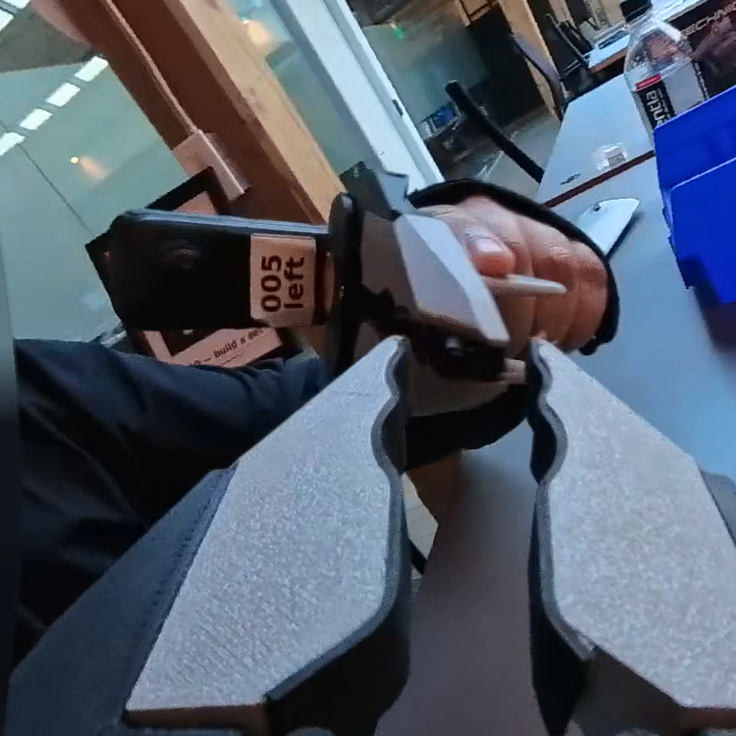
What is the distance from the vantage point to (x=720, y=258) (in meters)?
0.42

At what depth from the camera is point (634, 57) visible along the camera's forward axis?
66.2cm

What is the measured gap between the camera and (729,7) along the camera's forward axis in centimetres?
81.2

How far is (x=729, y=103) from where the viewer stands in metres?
0.54

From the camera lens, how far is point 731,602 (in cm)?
6.7

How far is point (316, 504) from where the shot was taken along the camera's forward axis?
0.09 metres

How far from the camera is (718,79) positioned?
854mm

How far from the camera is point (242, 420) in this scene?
0.48 m
